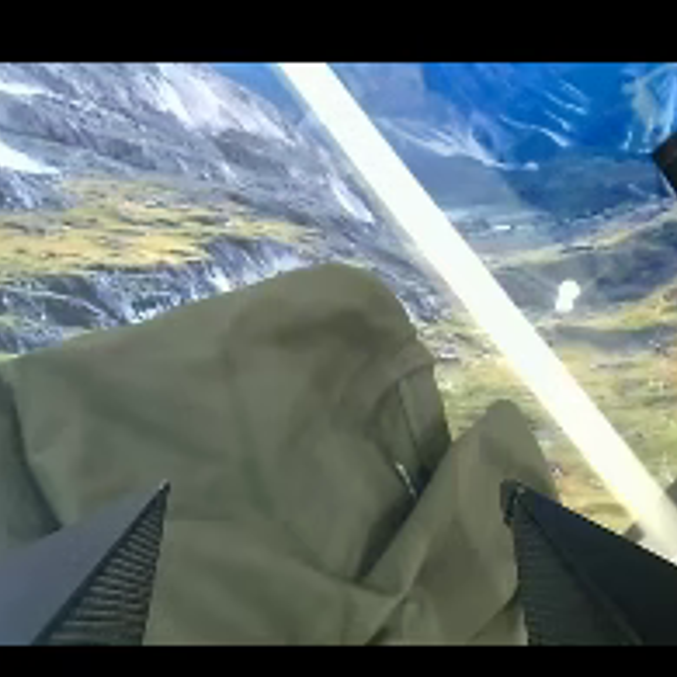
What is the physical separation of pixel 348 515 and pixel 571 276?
0.894 ft

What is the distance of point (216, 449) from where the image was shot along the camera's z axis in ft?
1.485

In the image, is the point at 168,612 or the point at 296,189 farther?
the point at 296,189

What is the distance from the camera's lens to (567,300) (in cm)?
61.6

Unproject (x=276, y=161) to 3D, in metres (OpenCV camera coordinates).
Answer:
(-0.043, -0.123, 0.583)

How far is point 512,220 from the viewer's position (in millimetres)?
632

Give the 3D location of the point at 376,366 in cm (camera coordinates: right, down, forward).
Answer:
(2.4, 1.8, 53.1)

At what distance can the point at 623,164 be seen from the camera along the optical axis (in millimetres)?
696

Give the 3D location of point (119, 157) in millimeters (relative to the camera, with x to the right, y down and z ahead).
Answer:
(-142, -117, 542)

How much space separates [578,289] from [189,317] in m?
0.301

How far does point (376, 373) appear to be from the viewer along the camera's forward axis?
0.529 metres

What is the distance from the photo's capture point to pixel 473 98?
0.673m

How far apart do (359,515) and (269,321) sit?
124 mm

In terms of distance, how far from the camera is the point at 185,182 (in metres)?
0.551

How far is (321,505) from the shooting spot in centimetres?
46.5

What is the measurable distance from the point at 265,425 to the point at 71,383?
109 mm

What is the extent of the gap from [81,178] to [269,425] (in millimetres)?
201

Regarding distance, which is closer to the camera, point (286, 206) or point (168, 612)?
point (168, 612)

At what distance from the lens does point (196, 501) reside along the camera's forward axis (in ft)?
1.445

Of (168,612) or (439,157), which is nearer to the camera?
(168,612)

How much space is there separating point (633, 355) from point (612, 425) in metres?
0.063
